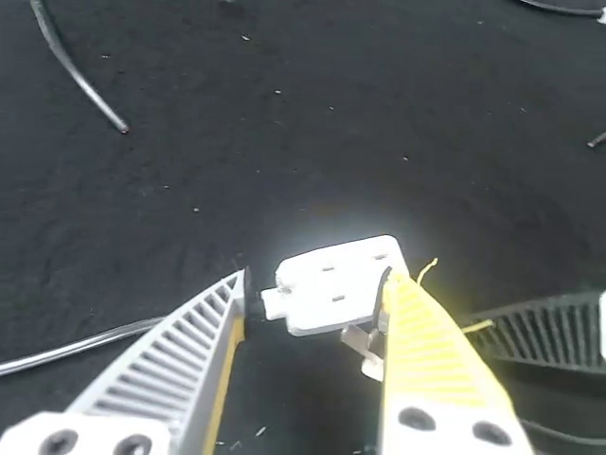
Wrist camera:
- For this image, is the camera closer to the surface at (531, 325) or not, when compared with the surface at (370, 292)?
- yes
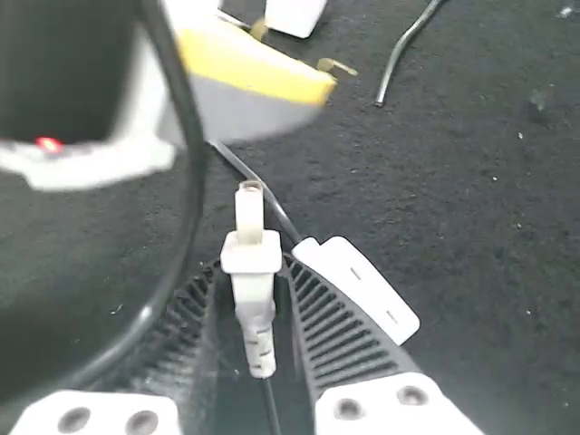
- For this image, is the camera closer to the surface at (434, 362) or not, when compared with the surface at (323, 305)?
- no
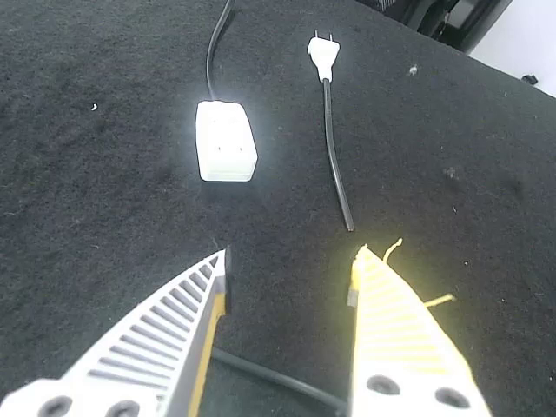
- For this image, is the camera closer to the surface at (154, 335) or not, when compared with the surface at (124, 158)?
- yes
